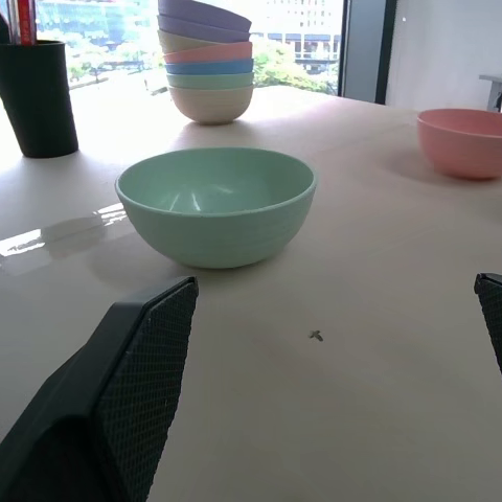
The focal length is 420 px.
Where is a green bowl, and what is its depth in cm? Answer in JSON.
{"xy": [214, 83], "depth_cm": 59.6}
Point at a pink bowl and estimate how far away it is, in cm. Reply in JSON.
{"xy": [480, 143], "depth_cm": 39.8}
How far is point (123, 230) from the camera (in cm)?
33.4
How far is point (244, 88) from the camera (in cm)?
61.5
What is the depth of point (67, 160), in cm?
49.2
